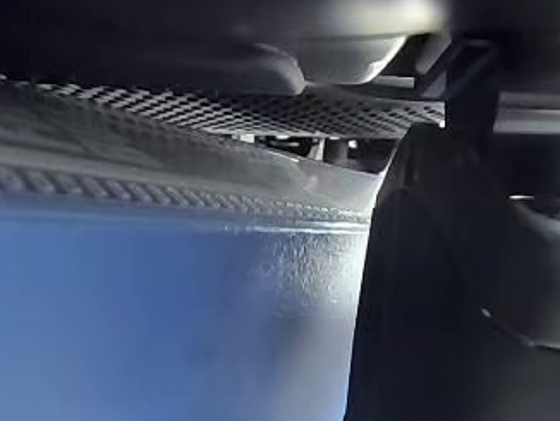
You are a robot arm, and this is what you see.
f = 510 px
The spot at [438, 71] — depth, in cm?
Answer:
7.3
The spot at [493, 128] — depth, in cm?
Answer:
5.6
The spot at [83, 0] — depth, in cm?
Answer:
5.4
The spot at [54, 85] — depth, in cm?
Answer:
7.1
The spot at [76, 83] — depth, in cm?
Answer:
6.7
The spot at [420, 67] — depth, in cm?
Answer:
7.4
